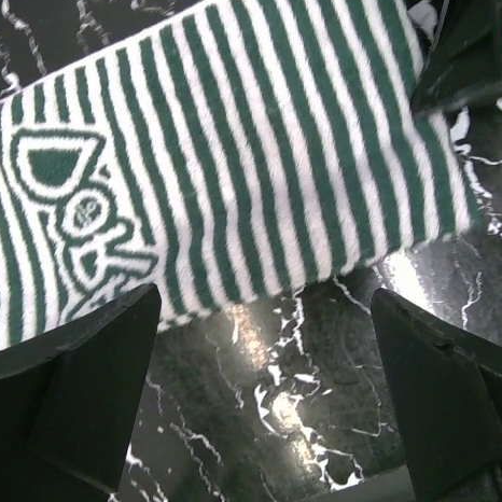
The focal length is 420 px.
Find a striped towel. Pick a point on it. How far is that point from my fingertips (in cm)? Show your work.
Where the fingertips would meet: pixel (265, 302), depth ~ 14.9 cm
Striped towel: pixel (232, 156), depth ~ 27.0 cm
Forward = object depth - fingertip depth = 27.0 - 14.9 = 12.1 cm
Right of the fingertips ~ -2.3 cm
Down from the fingertips ~ -7.8 cm
Straight-line distance = sqrt(forward**2 + right**2 + down**2) = sqrt(12.1**2 + (-2.3)**2 + (-7.8)**2) = 14.6 cm
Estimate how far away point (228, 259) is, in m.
0.27
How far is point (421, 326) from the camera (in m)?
0.11
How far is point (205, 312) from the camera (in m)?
0.28
